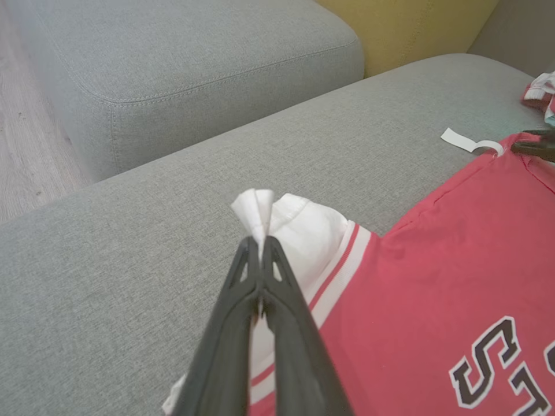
Out of pixel [207, 60] and pixel [424, 143], which one is the farther away?
pixel [207, 60]
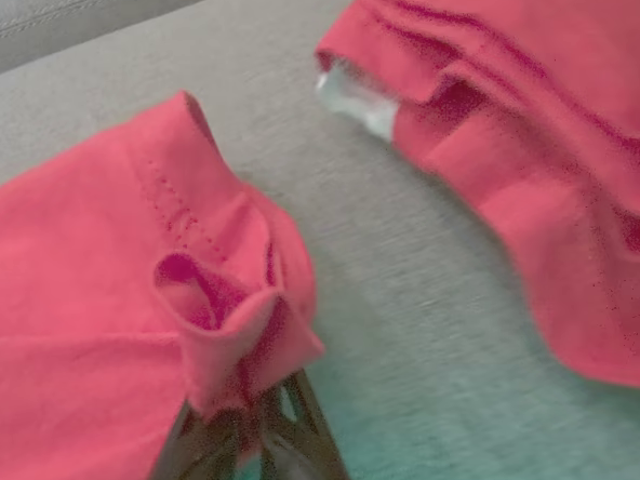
Out of pixel [576, 417] and pixel [424, 240], which one is the farther away?
pixel [424, 240]
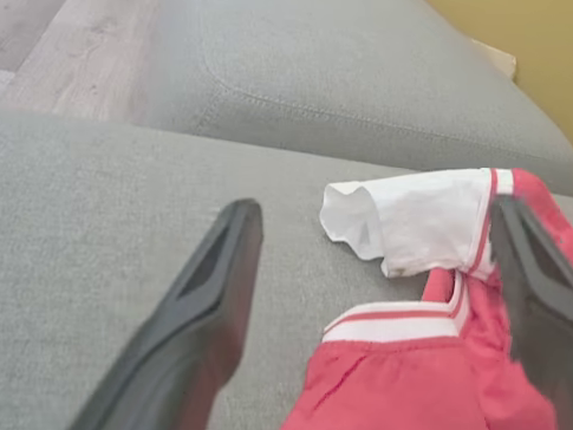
Out of pixel [243, 151] and pixel [148, 275], which one is the farther away?
pixel [243, 151]
